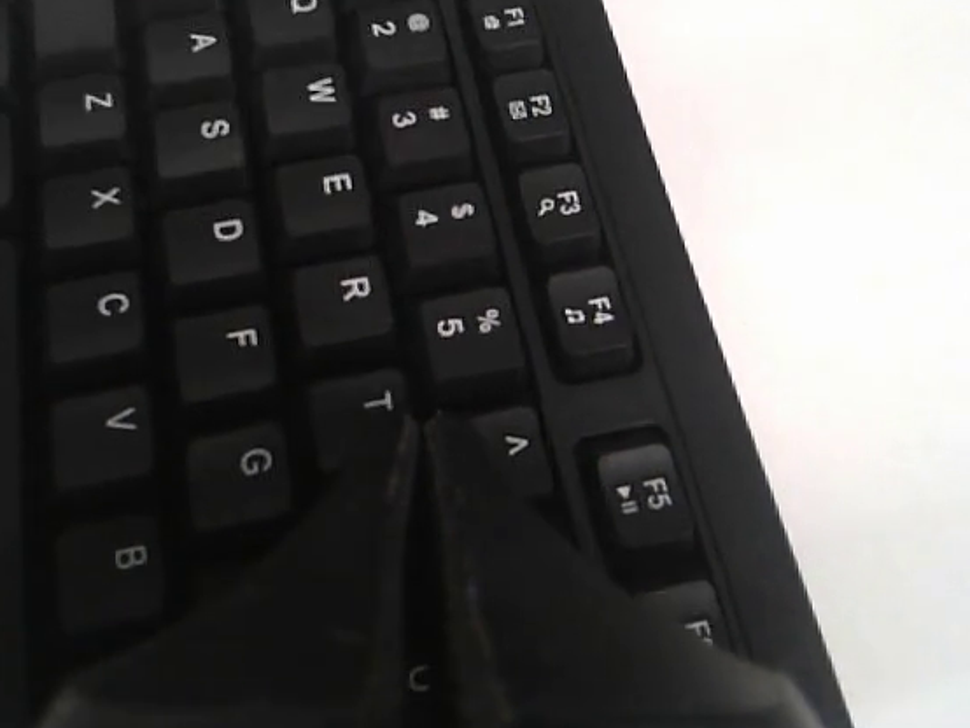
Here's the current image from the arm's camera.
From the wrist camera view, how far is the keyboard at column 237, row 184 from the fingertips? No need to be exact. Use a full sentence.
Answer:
Right now, the keyboard at column 237, row 184 is 0.06 meters from the gripper tips.
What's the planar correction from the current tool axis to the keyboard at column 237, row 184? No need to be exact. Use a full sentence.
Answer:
To center the keyboard at column 237, row 184 on the tool axis, the gripper moves 0.03 meters left and 0.04 meters up.
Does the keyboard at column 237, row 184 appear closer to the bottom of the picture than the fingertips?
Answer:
No.
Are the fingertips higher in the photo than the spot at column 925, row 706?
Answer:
Yes.
